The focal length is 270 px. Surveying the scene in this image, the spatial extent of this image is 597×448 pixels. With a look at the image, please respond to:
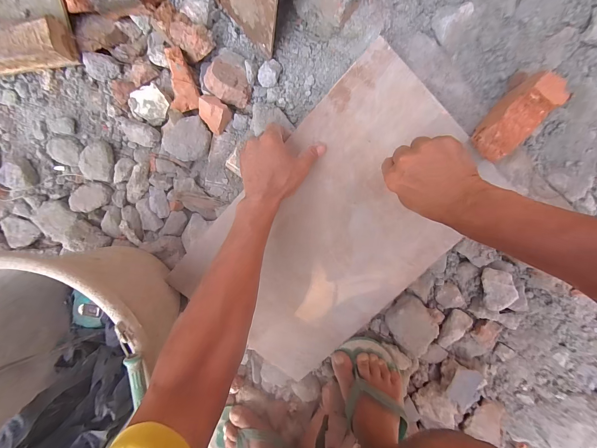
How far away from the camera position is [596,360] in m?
0.46

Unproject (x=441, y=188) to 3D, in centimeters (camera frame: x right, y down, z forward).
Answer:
(14.2, -3.5, 27.1)

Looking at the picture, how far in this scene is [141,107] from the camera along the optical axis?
45.5 centimetres

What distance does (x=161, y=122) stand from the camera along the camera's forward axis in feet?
1.54

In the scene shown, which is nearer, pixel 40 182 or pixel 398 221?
pixel 398 221

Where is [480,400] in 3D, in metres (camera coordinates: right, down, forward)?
(0.337, 0.326, 0.501)

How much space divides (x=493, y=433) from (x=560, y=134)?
52.7 cm

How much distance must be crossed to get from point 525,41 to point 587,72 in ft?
0.39

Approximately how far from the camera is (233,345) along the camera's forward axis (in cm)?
28.0

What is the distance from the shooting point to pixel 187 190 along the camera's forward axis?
0.47 m

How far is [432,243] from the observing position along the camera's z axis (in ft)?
1.42

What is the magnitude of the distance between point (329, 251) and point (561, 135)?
0.39 m

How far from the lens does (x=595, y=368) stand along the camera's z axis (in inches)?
18.37

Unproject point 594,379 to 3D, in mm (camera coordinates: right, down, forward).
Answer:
(509, 267, 468)

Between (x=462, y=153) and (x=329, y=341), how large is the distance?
0.36 m

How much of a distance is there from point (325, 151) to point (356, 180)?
0.06 metres

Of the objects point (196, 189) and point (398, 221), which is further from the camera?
point (196, 189)

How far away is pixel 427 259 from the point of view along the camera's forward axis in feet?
1.44

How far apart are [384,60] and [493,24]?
7.76 inches

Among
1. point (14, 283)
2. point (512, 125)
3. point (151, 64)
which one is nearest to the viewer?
point (512, 125)

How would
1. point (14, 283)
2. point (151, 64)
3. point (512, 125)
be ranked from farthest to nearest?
point (151, 64) > point (14, 283) > point (512, 125)

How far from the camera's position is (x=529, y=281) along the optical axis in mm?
460

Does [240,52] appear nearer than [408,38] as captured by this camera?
No
